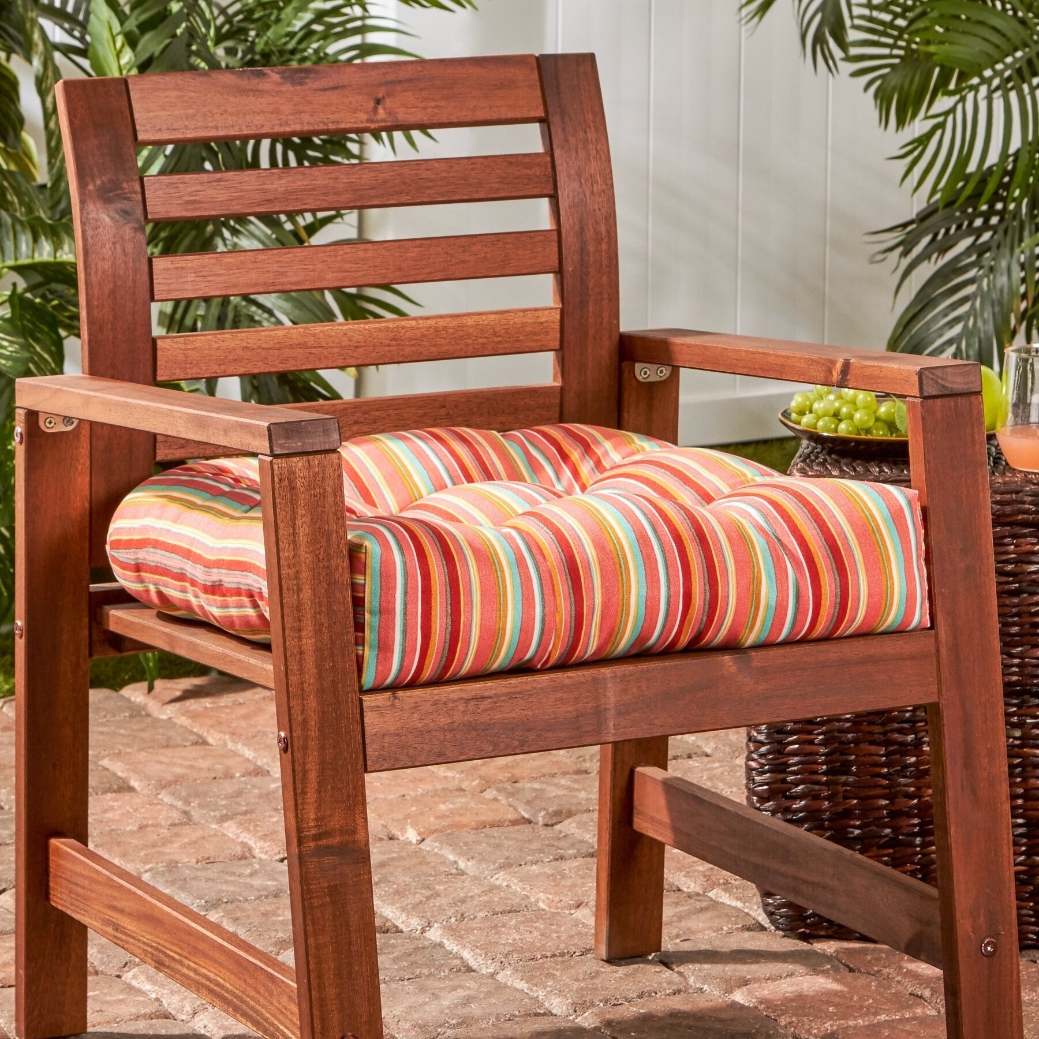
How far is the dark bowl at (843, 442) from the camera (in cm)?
420.8
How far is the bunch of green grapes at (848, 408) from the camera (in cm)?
424.4
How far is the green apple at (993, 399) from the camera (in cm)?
435.5
